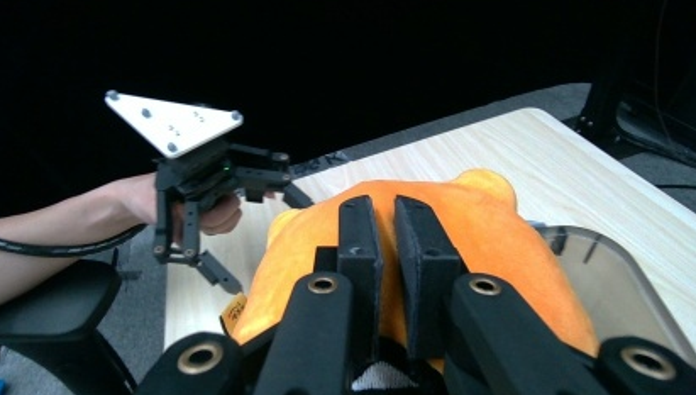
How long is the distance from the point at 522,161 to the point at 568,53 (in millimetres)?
1103

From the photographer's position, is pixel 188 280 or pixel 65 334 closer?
pixel 65 334

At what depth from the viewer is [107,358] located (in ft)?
1.58

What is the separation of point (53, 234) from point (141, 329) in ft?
3.15

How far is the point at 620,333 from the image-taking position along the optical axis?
0.829 feet

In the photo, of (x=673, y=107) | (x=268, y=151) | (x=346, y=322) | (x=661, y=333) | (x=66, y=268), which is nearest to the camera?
(x=346, y=322)

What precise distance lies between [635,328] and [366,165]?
0.38 m

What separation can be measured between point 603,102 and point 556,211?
1.26m

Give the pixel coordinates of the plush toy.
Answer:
[495, 224]

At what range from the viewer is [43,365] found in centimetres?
45.0

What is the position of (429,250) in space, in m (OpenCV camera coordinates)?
(0.017, 0.011, 0.075)

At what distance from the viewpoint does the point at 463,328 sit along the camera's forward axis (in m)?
0.06

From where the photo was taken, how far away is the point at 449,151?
0.55 meters

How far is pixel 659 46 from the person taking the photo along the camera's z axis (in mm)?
1277

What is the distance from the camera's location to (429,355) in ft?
0.25

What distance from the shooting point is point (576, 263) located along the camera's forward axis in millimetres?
280

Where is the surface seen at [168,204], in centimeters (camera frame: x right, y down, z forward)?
(-14.5, 0.5, 29.6)

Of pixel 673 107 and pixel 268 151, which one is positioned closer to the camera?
pixel 268 151
